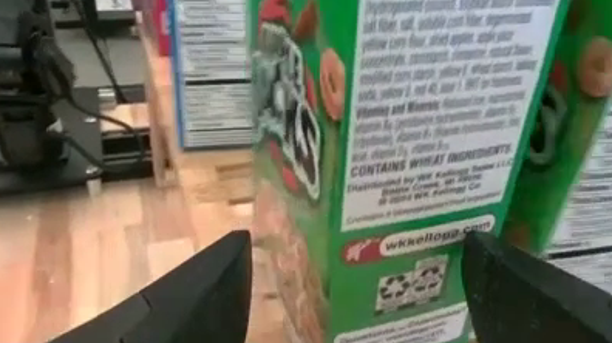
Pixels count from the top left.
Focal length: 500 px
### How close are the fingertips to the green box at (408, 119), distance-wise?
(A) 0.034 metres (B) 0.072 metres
A

